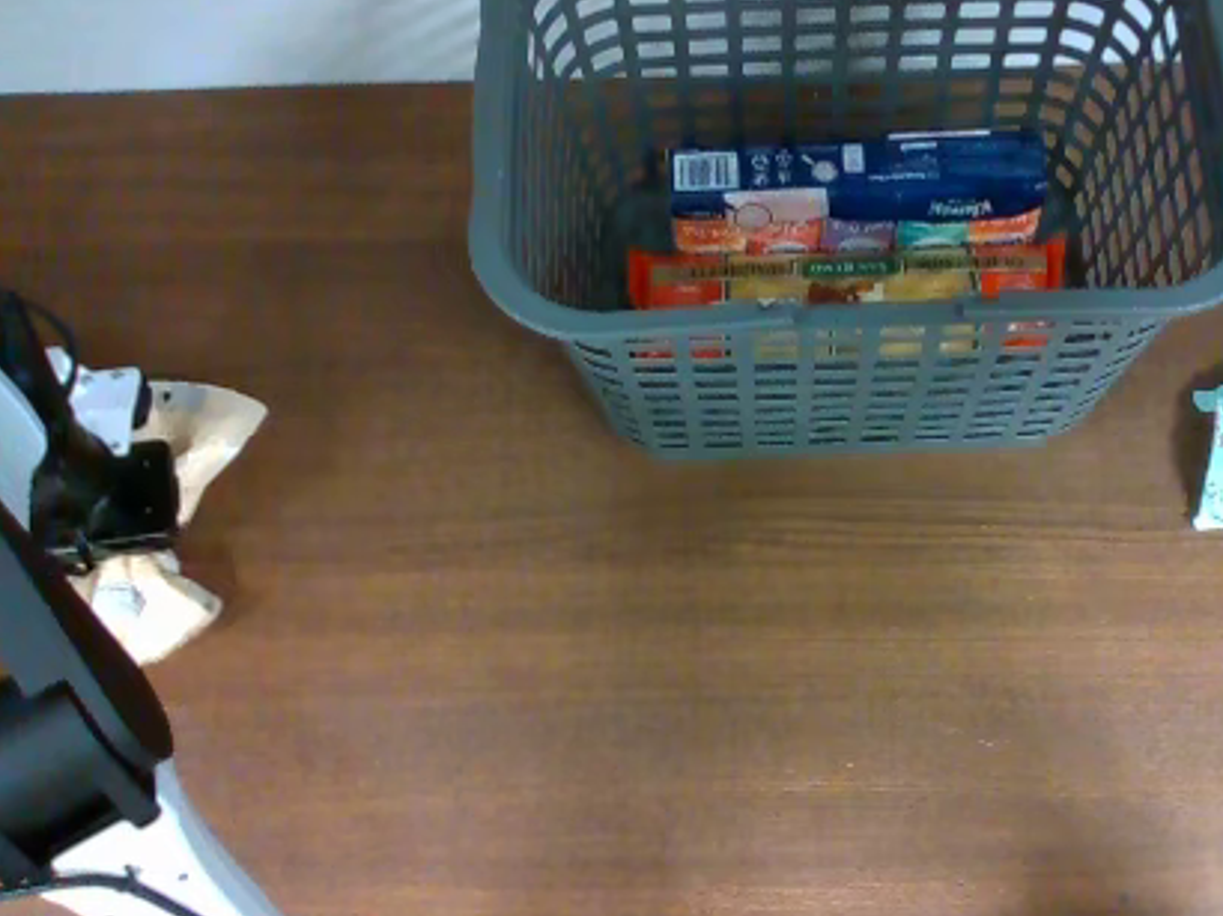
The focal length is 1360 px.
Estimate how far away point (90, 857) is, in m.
0.558
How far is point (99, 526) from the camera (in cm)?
83.7
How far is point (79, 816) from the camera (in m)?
0.569
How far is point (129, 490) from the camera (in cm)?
85.2
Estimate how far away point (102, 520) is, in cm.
83.4
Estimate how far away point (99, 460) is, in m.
0.807
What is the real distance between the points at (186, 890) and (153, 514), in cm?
34.4
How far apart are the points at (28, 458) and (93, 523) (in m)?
0.178
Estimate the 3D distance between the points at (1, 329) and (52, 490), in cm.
10.4
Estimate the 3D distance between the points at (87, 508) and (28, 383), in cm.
12.7
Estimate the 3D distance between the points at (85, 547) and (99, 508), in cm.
4.2
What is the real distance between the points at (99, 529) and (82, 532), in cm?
1.0
